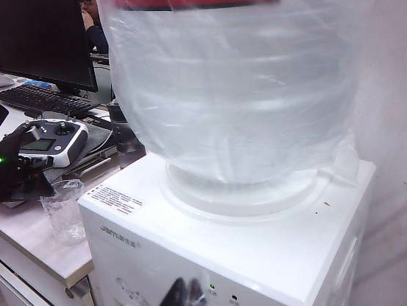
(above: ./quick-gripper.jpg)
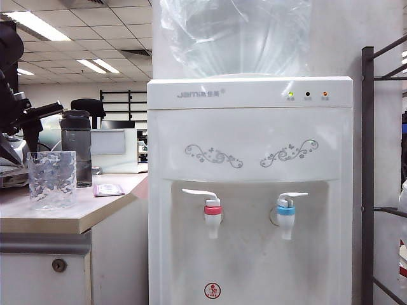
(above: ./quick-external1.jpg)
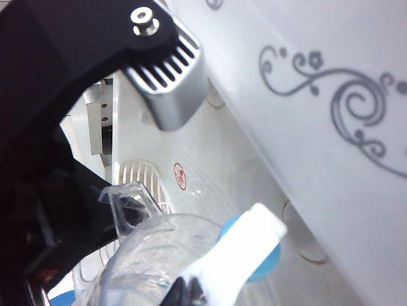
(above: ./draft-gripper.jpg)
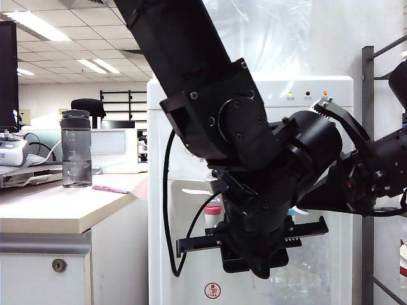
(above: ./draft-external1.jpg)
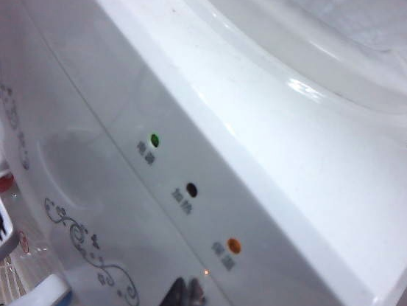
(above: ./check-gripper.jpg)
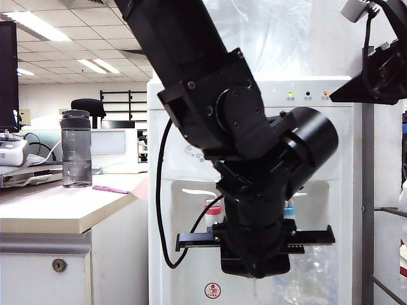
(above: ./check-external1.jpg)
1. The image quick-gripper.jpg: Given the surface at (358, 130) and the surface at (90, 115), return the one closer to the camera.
the surface at (358, 130)
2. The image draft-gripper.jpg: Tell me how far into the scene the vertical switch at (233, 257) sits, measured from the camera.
10 cm
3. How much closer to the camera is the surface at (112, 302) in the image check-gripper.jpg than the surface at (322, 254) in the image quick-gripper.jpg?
14 cm
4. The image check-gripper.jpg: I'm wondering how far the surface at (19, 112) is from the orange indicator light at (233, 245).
16 cm
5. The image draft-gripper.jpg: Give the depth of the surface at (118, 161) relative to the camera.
36 cm
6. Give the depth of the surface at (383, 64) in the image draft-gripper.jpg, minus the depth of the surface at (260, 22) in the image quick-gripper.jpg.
-18 cm
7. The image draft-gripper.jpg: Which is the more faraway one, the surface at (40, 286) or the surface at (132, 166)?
the surface at (132, 166)
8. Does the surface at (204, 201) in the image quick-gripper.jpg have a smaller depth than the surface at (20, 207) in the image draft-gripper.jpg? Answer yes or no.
no
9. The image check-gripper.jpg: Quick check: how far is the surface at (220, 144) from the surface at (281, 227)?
3 cm
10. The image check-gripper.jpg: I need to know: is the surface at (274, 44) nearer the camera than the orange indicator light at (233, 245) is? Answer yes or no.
no
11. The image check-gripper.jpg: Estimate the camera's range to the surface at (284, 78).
16 cm
